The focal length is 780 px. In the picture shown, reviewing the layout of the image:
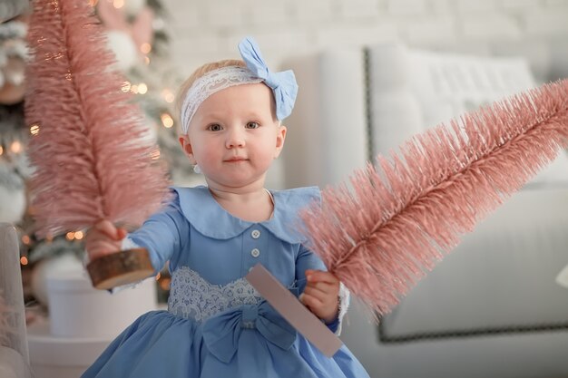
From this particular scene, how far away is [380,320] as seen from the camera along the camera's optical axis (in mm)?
1618

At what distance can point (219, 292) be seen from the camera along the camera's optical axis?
3.05 feet

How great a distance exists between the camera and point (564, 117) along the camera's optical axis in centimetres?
80

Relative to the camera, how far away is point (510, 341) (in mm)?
1642

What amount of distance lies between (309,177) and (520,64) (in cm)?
88

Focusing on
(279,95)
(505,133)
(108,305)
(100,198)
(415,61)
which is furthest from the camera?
(415,61)

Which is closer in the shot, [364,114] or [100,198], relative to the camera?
[100,198]

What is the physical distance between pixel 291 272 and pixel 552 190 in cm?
96

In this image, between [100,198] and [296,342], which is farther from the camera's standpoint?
[296,342]

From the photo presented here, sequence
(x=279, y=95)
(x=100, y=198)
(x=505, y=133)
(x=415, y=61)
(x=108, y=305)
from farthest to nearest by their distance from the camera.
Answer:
(x=415, y=61) → (x=108, y=305) → (x=279, y=95) → (x=505, y=133) → (x=100, y=198)

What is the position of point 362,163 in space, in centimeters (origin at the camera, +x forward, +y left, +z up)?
(169, -17, 6)

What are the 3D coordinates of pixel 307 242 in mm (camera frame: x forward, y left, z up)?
(794, -24, -55)

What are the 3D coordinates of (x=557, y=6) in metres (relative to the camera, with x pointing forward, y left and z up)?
(3.24, -1.14, 0.76)

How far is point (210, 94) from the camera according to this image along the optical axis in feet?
3.09

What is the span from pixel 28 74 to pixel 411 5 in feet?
8.91

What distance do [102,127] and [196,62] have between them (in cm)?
260

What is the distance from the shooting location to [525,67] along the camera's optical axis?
2.29 meters

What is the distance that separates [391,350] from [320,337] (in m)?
0.94

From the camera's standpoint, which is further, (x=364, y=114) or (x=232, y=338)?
(x=364, y=114)

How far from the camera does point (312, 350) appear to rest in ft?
2.98

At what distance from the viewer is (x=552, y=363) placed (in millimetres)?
1659

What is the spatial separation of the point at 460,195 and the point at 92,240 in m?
0.36

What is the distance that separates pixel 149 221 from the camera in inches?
35.3
